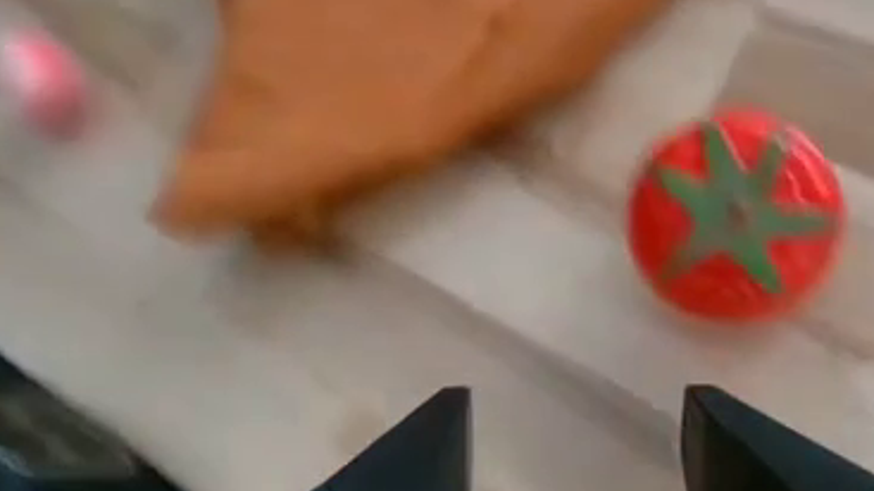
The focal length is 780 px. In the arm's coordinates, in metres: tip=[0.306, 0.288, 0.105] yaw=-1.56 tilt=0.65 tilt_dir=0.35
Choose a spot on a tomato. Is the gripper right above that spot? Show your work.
Tomato: at (734, 210)
Spot straight below the gripper: (654, 448)
Gap right in the image ≈ 0.024 m
Gap up in the image ≈ 0.053 m
Image right, in the arm's axes = (cos(yaw), sin(yaw)) = (cos(-1.56), sin(-1.56)) = (0.011, -1.000)
Image up, in the arm's axes = (-sin(yaw), cos(yaw)) = (1.000, 0.011)
Move = gap right · image right + gap up · image up = 0.024 · (0.011, -1.000) + 0.053 · (1.000, 0.011) = (0.053, -0.023) m
New position = tip + move = (0.306, 0.288) + (0.053, -0.023) = (0.359, 0.265) m
Length of the move = √(0.053² + (-0.023)²) = 0.058 m
Lined up (within 0.02 m)? 0.058 ≥ 0.02, so no
